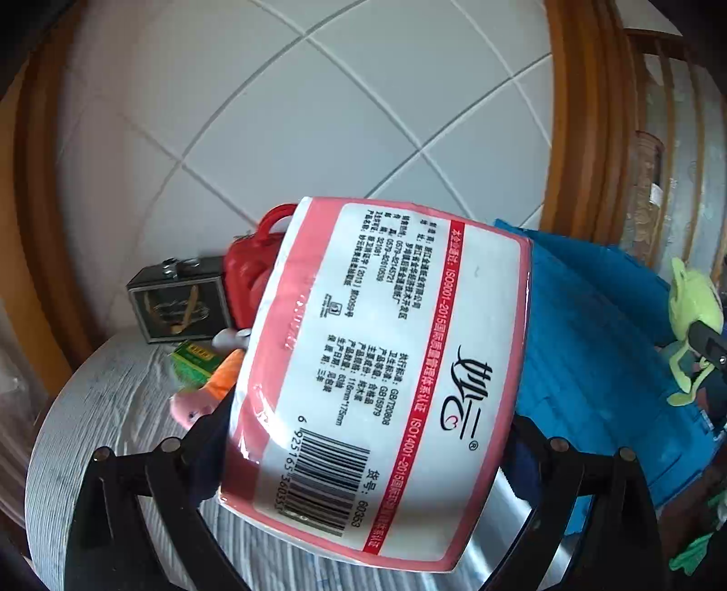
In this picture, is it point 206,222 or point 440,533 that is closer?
point 440,533

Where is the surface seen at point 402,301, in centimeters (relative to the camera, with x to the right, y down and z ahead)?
(1.1, -0.2, 8.2)

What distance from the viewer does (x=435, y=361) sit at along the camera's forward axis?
0.077 metres

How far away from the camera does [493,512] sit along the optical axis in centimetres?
29.9

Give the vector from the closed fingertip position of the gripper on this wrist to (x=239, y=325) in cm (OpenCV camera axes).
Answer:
(-27.5, 0.4, 44.2)

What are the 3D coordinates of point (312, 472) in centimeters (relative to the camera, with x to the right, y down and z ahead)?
(-1.5, 4.8, 7.1)

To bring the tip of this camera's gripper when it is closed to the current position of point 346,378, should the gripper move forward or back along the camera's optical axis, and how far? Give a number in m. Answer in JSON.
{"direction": "back", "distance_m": 0.053}

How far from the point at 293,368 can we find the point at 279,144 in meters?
0.617

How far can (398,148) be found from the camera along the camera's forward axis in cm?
59.8

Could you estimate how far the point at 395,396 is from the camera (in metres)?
0.075

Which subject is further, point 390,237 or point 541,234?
point 541,234

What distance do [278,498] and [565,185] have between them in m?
0.954

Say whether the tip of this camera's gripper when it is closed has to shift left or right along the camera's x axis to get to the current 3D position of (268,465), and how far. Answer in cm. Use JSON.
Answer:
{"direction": "left", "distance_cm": 2.9}

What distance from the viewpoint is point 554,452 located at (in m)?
0.061

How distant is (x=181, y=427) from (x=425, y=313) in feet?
1.718

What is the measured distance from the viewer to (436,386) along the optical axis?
2.96 inches

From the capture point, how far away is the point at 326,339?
81mm

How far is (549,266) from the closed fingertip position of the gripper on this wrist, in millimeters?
361

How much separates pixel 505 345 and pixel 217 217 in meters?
0.674

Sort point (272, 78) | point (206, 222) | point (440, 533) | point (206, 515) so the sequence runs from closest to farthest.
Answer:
point (440, 533)
point (206, 515)
point (272, 78)
point (206, 222)

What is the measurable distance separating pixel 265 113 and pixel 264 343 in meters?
0.625

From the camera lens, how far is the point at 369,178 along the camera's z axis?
622mm

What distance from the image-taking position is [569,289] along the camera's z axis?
29.9 centimetres

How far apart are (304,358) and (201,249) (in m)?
0.669

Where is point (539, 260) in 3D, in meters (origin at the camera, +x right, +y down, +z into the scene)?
(0.274, -0.075, 0.368)

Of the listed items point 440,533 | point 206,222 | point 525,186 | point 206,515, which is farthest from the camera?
point 525,186

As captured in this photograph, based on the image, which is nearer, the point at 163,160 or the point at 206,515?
the point at 206,515
